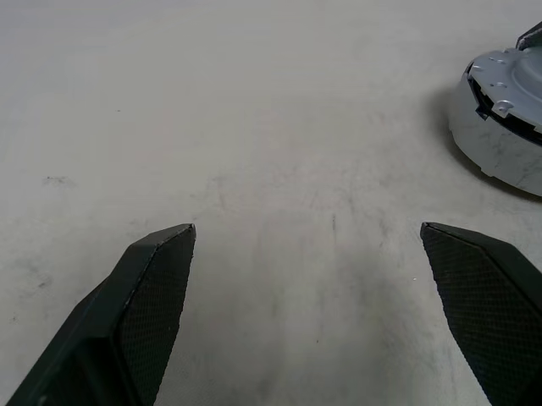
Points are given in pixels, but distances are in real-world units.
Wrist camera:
### How far is point 376,211 located from point 226,159?
The distance is about 6.6 centimetres.

### Need depth of point 194,187 from the camera.
Estimated at 13.5 centimetres.

### How much distance lies between point 500,179 and point 23,210, point to point?
Just about 19.1 centimetres.

### How far is point 63,219 from me, looking through this camera?
The camera is 12.3 centimetres from point 63,219.

### Give me the depth of point 226,159.
Depth: 14.6 centimetres.

